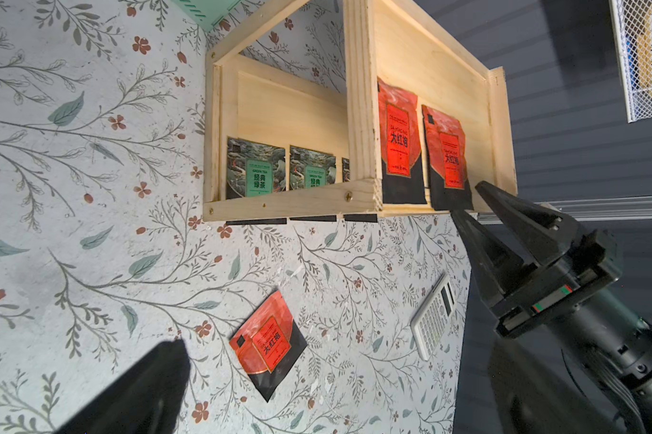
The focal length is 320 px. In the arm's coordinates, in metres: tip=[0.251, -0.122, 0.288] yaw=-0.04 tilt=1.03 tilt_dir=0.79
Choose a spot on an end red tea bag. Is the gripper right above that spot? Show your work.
End red tea bag: at (445, 136)
Spot straight below the gripper: (96, 287)
Error right in the picture ≈ 0.206 m
Error up in the picture ≈ 0.125 m
Picture right, in the arm's axes = (cos(yaw), sin(yaw)) = (cos(-0.04), sin(-0.04)) = (0.999, -0.040)
Picture up, in the arm's axes = (-sin(yaw), cos(yaw)) = (0.040, 0.999)
Move = error right × picture right + error up × picture up = 0.206 × (0.999, -0.040) + 0.125 × (0.040, 0.999) = (0.211, 0.117) m
Target = tip + move = (0.251, -0.122) + (0.211, 0.117) = (0.462, -0.005) m
Length of the move = √(0.211² + 0.117²) = 0.241 m
Lined up (within 0.02 m)? 0.241 ≥ 0.02, so no
